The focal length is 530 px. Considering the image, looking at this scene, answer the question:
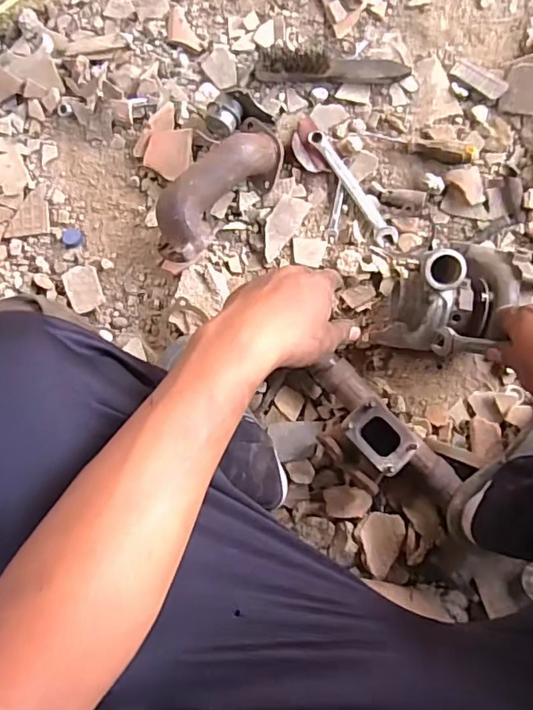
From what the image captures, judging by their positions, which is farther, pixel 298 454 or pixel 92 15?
pixel 92 15

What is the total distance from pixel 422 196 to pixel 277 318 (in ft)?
1.669

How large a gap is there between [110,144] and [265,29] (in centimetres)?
31.2

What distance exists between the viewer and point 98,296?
85.4cm

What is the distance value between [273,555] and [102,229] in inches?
26.01

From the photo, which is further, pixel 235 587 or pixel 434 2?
pixel 434 2

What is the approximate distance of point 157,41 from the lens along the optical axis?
83.4 centimetres

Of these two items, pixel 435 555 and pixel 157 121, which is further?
pixel 157 121

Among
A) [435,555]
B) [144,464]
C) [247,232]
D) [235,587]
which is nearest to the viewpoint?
[144,464]

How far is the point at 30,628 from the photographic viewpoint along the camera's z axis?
0.269 m

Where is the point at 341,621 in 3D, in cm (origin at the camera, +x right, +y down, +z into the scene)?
(5.1, 17.9, 36.6)

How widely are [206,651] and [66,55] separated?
0.904m

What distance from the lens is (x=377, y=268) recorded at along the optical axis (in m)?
0.779

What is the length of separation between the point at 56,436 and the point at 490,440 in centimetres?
62.4

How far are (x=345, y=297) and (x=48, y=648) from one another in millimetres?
616

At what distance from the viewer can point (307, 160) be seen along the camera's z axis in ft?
2.623

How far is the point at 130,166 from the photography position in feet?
2.809

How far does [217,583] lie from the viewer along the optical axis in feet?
1.187

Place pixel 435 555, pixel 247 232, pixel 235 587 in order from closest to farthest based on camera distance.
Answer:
pixel 235 587
pixel 435 555
pixel 247 232

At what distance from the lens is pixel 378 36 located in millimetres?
796

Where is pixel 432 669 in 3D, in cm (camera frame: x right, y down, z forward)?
(10.8, 20.3, 35.4)

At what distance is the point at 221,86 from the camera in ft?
2.699

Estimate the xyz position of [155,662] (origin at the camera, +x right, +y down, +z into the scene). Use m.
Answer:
(-0.072, 0.199, 0.353)
